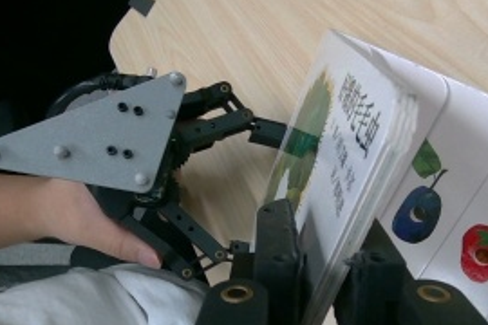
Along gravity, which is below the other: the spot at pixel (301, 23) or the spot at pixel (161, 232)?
the spot at pixel (301, 23)
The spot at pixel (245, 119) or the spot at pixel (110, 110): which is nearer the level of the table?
the spot at pixel (245, 119)
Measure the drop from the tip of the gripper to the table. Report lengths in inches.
5.3 inches
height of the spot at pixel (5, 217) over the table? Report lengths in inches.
3.4 inches
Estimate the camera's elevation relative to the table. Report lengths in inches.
9.2 inches
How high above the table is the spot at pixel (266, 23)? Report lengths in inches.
0.0 inches
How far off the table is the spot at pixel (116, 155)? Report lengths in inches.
5.1 inches
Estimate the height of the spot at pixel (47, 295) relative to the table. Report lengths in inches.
1.7 inches
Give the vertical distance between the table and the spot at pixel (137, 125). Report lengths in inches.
5.0 inches
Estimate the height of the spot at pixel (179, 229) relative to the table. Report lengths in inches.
2.5 inches
